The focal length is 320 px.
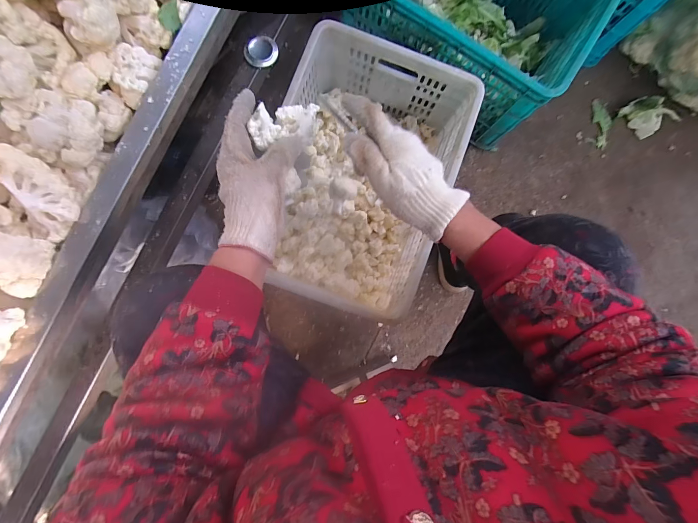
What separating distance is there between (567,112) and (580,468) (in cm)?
104.0

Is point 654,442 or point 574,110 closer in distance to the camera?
point 654,442

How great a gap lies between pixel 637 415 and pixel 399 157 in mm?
272

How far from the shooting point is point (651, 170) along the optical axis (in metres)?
0.92

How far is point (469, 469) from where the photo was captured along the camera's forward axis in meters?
0.19

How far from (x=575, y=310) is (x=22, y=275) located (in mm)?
587

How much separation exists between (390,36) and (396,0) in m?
0.07

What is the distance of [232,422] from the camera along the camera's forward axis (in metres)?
0.29

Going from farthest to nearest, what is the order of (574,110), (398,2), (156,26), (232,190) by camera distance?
(574,110)
(398,2)
(156,26)
(232,190)

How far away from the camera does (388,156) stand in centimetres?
32.7

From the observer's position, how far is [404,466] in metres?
0.20

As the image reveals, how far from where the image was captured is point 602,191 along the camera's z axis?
3.028ft

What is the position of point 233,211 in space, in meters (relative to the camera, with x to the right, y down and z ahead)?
(-0.119, -0.052, 0.329)

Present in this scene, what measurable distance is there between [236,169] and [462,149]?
451 mm

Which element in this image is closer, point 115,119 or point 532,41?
point 115,119

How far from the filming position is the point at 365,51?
0.65 meters

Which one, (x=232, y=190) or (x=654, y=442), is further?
(x=232, y=190)

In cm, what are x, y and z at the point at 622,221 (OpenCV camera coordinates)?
(79.7, -11.5, 92.9)

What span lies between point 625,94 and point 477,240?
1063 mm

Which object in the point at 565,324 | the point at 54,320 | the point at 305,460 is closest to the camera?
the point at 305,460

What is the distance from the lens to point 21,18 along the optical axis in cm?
34.7

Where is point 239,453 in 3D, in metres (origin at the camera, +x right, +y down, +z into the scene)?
(-0.103, 0.179, 0.298)

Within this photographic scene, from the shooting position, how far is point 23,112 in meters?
0.36
